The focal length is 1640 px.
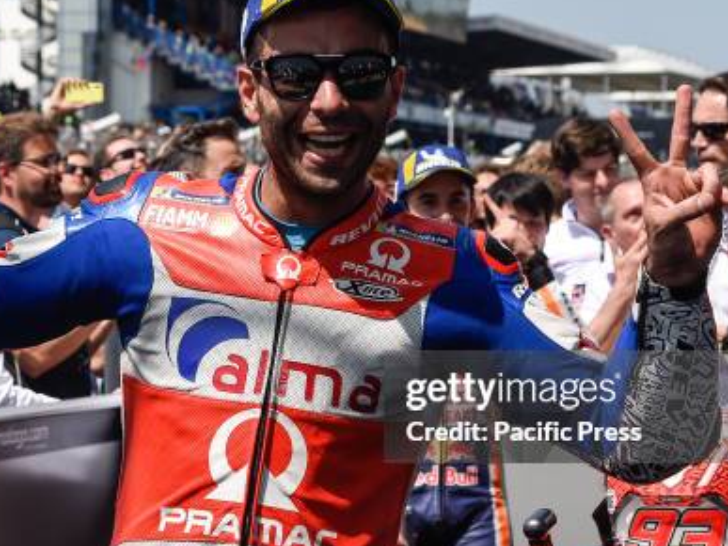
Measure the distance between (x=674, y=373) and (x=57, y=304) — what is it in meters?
0.97

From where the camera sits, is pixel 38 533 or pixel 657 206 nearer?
pixel 657 206

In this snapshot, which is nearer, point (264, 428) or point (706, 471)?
point (264, 428)

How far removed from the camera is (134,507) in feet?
8.44

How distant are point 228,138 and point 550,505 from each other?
212 cm

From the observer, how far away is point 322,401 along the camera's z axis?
2.54m

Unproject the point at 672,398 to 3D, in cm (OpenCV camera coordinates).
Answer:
(45, 18, 241)

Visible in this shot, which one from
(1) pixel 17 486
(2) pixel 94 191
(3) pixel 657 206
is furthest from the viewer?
(1) pixel 17 486

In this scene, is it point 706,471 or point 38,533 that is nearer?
point 706,471

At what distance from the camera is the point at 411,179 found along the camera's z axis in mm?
5614

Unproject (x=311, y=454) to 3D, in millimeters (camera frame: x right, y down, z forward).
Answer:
(-81, 279, 2520)

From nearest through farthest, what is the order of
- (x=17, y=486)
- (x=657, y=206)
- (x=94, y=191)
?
(x=657, y=206)
(x=94, y=191)
(x=17, y=486)

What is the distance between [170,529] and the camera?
99.0 inches

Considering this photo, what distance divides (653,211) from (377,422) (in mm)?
555

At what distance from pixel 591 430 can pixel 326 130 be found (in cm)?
62

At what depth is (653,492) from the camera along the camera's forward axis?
321cm

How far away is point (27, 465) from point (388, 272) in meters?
2.69

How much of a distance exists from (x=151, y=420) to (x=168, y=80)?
50.6 m

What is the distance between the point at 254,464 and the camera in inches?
98.6

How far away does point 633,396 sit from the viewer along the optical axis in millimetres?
2445

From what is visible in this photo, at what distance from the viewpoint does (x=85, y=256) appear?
8.61ft

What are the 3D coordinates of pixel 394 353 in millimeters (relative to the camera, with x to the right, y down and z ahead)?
(47, 126, 2593)

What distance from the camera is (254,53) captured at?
2.65m
